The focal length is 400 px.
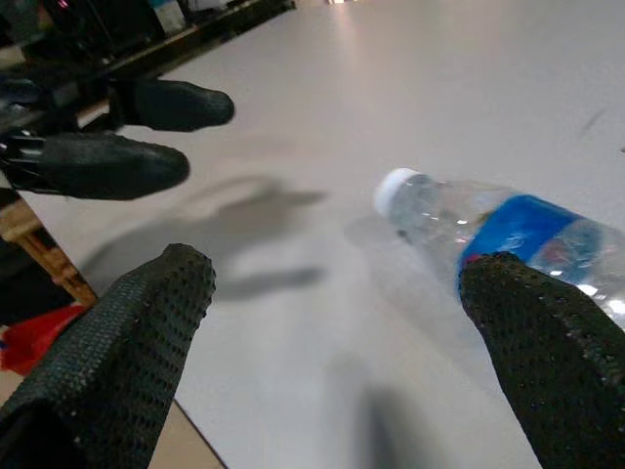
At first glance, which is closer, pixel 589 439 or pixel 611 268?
pixel 589 439

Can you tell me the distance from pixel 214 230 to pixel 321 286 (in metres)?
0.109

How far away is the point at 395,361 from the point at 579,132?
18.4 cm

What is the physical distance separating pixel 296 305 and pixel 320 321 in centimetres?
1.9

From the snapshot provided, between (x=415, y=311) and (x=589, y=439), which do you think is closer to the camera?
(x=589, y=439)

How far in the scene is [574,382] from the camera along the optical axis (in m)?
0.064

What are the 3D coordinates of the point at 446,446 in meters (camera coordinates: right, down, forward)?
(0.046, 0.072, 0.130)

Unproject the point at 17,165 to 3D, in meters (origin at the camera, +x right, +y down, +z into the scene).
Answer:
(-0.127, -0.028, 0.170)

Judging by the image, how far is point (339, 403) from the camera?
0.507ft

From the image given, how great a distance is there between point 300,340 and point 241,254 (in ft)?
0.274

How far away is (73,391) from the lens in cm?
5.7

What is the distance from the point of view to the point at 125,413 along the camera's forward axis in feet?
0.211

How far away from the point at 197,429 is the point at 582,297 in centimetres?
15.3

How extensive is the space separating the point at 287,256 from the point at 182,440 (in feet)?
0.354

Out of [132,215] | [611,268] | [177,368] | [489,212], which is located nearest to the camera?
[177,368]

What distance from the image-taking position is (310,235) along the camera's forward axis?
240 millimetres

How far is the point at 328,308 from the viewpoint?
7.59 inches

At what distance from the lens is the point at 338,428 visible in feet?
0.483

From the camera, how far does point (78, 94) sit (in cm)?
20.5

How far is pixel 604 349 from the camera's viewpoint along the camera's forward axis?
62mm

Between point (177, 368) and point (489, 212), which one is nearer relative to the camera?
point (177, 368)

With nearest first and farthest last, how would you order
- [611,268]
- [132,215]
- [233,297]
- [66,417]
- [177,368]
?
[66,417]
[177,368]
[611,268]
[233,297]
[132,215]

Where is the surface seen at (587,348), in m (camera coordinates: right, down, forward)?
(0.045, 0.019, 0.063)
